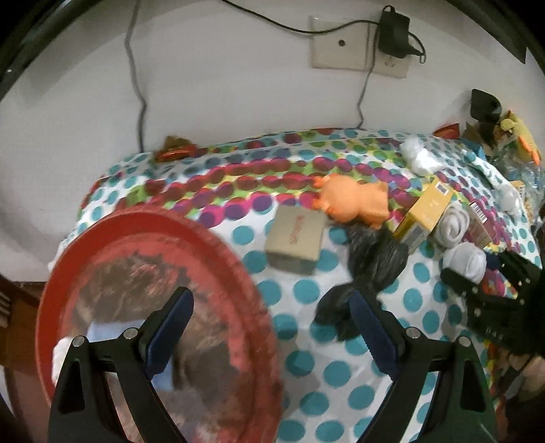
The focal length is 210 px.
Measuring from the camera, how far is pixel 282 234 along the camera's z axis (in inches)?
6.53

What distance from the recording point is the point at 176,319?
84 mm

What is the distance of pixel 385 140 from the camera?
0.303 m

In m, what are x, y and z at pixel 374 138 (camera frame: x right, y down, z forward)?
(0.177, -0.159, 0.305)

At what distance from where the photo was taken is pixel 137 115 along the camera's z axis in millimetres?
242

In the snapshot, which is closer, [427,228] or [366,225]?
[427,228]

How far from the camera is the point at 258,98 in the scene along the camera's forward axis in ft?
0.873

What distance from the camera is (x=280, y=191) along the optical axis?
0.814 feet

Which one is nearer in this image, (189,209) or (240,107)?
(189,209)

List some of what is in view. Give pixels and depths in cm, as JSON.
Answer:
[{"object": "red tray", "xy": [242, 274], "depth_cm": 15.7}]

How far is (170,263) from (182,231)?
39 millimetres

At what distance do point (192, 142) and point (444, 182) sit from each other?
1.384 ft

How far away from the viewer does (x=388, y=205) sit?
22.9 centimetres

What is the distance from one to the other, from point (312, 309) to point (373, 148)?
0.267 m

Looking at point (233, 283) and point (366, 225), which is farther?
point (366, 225)

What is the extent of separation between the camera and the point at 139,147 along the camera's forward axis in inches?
11.51

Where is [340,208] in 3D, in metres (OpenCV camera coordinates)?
(0.065, -0.022, 0.191)

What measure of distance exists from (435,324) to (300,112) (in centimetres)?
33.9
